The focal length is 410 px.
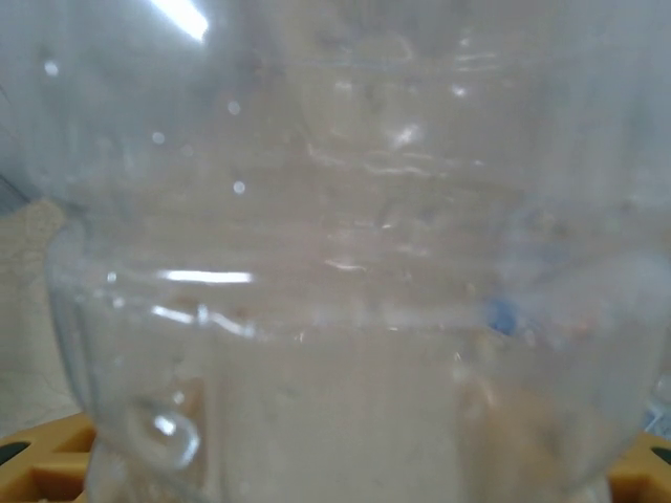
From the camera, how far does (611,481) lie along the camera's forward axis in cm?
5.8

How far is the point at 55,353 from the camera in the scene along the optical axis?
0.40 m

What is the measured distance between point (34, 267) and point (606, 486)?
56.5cm

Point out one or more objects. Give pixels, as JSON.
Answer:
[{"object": "bottle", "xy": [336, 261]}]

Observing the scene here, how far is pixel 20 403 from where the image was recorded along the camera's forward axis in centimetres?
37.7

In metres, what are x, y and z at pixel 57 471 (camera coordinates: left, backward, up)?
(0.039, -0.058, -0.031)

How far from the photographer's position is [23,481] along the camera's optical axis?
2.16 inches

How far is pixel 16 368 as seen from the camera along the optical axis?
1.307 ft

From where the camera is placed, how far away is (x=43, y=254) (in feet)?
1.58

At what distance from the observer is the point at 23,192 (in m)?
0.59

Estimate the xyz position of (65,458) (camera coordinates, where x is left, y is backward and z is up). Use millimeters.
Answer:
(39, -60, -31)

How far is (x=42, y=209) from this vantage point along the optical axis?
1.737ft
